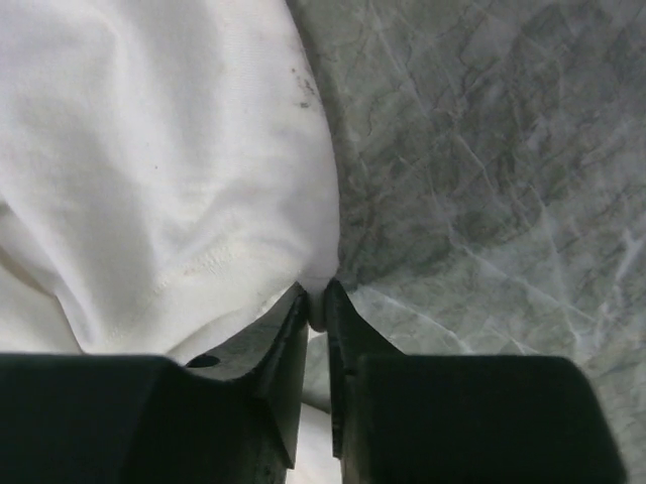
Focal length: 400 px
Prompt: If I'm looking through this camera, how far away is the surface at (211,321)?
A) 356 millimeters
B) 238 millimeters
C) 159 millimeters
D) 107 millimeters
Response: C)

Prompt: Compare the depth of the surface at (605,116) and the surface at (288,277). Which is farther?
A) the surface at (605,116)
B) the surface at (288,277)
Response: B)

Prompt: If I'm looking through this camera, how far away is the surface at (402,361)?
A) 34 millimeters
B) 68 millimeters
C) 134 millimeters
D) 266 millimeters
Response: A)

Prompt: Tell me the distance from the camera to the surface at (245,201).
A) 201 millimeters
B) 133 millimeters
Response: B)

Prompt: Find the distance between the surface at (319,372) and the surface at (288,277).
A) 101 millimeters
B) 56 millimeters
Response: B)

